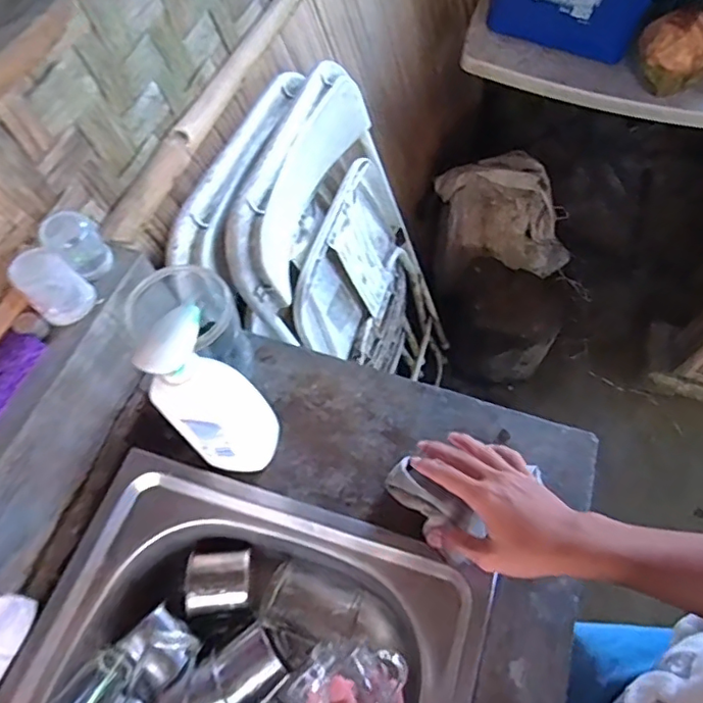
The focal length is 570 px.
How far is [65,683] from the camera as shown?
1.916ft

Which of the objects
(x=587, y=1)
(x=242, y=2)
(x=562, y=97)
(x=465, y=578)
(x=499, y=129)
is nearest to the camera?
(x=465, y=578)

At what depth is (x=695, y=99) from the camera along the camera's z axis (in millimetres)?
1245

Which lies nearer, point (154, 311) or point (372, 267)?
point (154, 311)

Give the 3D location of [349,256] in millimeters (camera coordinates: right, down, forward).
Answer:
(-2, -163, 962)

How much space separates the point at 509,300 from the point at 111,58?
106.9 cm

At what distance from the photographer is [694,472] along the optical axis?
4.835 ft

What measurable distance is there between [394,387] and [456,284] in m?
0.829

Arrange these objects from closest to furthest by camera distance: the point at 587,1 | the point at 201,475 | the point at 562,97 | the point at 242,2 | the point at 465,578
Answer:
1. the point at 465,578
2. the point at 201,475
3. the point at 242,2
4. the point at 587,1
5. the point at 562,97

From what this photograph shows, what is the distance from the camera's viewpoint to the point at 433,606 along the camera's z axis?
56.4 centimetres

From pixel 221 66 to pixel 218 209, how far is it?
0.772 feet

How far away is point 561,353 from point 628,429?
269mm

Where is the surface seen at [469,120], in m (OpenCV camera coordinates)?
(0.396, -0.772, 1.829)

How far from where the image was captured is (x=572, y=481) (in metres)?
0.604

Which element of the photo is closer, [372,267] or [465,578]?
[465,578]

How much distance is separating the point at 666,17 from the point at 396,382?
119.1 centimetres

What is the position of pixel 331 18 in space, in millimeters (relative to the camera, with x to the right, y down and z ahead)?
(-38, -641, 1058)

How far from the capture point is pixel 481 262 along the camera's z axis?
1.486 m

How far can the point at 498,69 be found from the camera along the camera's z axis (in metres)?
1.350

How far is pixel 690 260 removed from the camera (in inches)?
64.54

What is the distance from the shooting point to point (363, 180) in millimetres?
1041
